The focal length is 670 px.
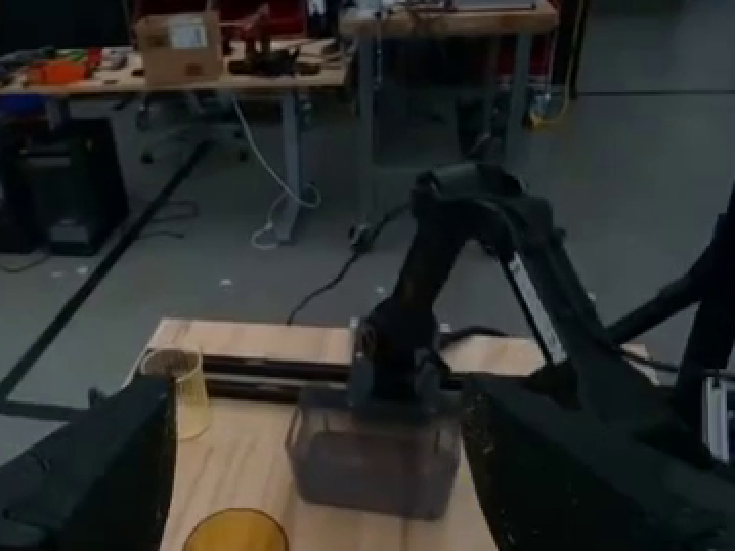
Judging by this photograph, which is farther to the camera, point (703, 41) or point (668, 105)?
point (703, 41)

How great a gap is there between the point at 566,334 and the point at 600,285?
2.43 metres

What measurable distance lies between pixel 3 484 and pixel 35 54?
3.90 meters

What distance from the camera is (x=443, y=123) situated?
4.47 meters

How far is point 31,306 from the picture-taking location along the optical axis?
2774 mm

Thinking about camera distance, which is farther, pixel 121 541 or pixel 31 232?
pixel 31 232

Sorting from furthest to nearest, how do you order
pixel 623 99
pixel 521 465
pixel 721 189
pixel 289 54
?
pixel 623 99, pixel 721 189, pixel 289 54, pixel 521 465

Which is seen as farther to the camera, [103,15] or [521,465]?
[103,15]

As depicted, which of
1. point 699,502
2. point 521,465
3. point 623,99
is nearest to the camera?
point 699,502

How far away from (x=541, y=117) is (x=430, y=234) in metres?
4.16

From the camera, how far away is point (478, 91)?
155.68 inches

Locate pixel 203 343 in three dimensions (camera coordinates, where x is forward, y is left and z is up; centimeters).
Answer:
(104.6, 26.5, -10.9)

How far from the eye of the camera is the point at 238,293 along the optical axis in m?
2.87

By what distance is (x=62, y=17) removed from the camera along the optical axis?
444.9 cm

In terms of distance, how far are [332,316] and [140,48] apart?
4.760 feet

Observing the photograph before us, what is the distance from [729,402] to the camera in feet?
2.88

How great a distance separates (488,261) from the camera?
9.971 ft

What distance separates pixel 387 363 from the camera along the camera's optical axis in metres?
0.86

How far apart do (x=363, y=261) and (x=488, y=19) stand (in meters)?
1.15

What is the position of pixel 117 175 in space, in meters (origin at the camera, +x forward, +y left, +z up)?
(3.405, 1.333, 0.538)

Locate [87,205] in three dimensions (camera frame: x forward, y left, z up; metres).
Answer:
(3.112, 1.378, 0.345)

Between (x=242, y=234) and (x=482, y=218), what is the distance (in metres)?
2.85

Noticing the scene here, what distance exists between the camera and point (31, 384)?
230.5cm
